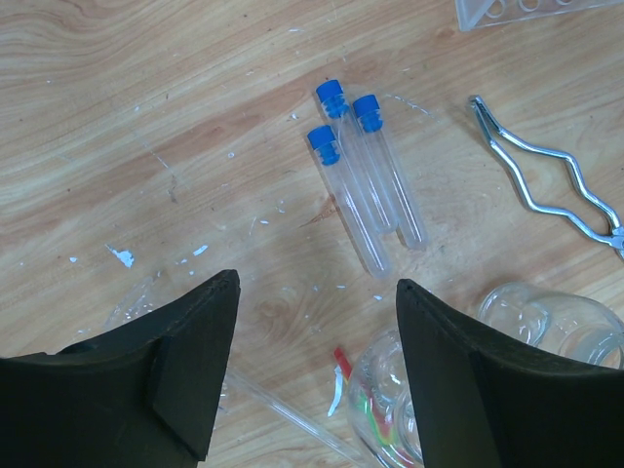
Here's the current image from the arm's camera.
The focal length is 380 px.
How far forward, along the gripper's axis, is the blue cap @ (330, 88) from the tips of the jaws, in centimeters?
Something like 10.1 centimeters.
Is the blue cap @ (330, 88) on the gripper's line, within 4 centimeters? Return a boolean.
true
